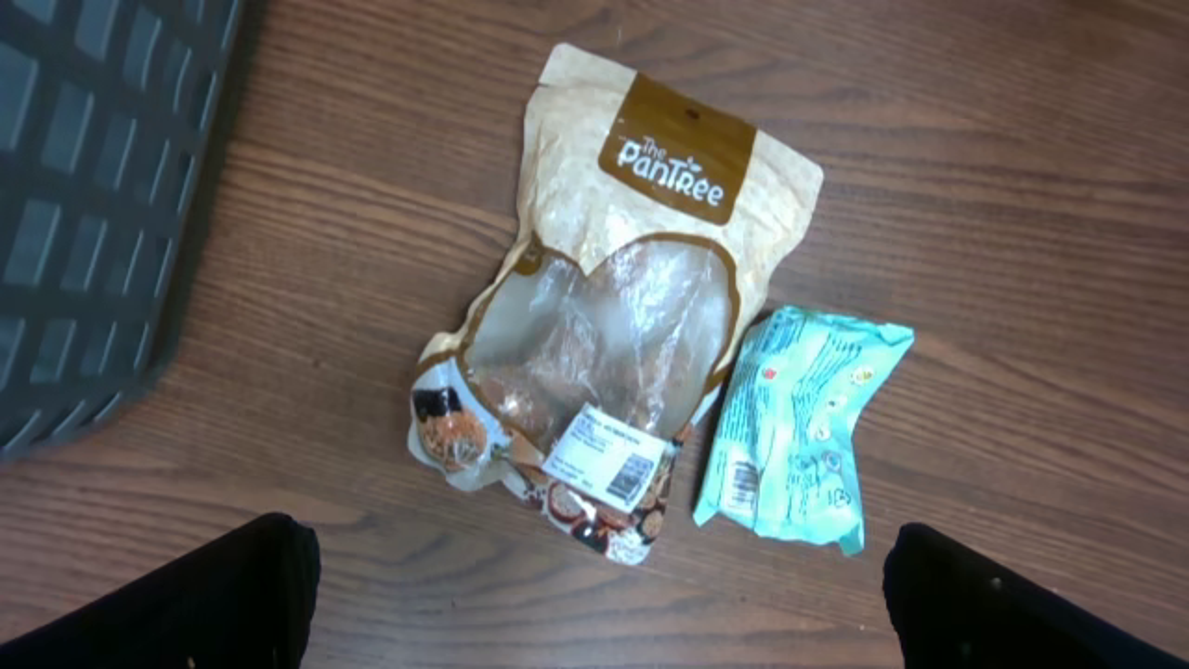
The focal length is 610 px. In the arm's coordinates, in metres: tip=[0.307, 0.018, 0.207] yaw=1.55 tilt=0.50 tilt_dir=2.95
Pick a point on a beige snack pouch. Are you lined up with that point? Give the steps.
Beige snack pouch: pixel (563, 391)
Going straight down, the gripper lands at: (556, 423)
Gap right in the picture ≈ 0.004 m
Gap up in the picture ≈ 0.016 m
Picture right, in the arm's axes = (cos(yaw), sin(yaw)) = (cos(1.55), sin(1.55)) = (0.021, 1.000)
Picture up, in the arm's axes = (-sin(yaw), cos(yaw)) = (-1.000, 0.021)
Move = gap right × picture right + gap up × picture up = 0.004 × (0.021, 1.000) + 0.016 × (-1.000, 0.021) = (-0.016, 0.004) m
Goal = tip + move = (0.307, 0.018) + (-0.016, 0.004) = (0.291, 0.022) m
Distance to move = √((-0.016)² + 0.004²) = 0.016 m
Lined up (within 0.02 m)? 0.016 < 0.02, so yes
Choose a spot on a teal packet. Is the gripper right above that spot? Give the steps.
Teal packet: pixel (820, 359)
Going straight down, the gripper lands at: (556, 423)
Gap right in the picture ≈ 0.124 m
Gap up in the picture ≈ 0.032 m
Picture right, in the arm's axes = (cos(yaw), sin(yaw)) = (cos(1.55), sin(1.55)) = (0.021, 1.000)
Picture up, in the arm's axes = (-sin(yaw), cos(yaw)) = (-1.000, 0.021)
Move = gap right × picture right + gap up × picture up = 0.124 × (0.021, 1.000) + 0.032 × (-1.000, 0.021) = (-0.029, 0.125) m
Goal = tip + move = (0.307, 0.018) + (-0.029, 0.125) = (0.278, 0.143) m
Distance to move = √((-0.029)² + 0.125²) = 0.128 m
Lined up (within 0.02 m)? 0.128 ≥ 0.02, so no
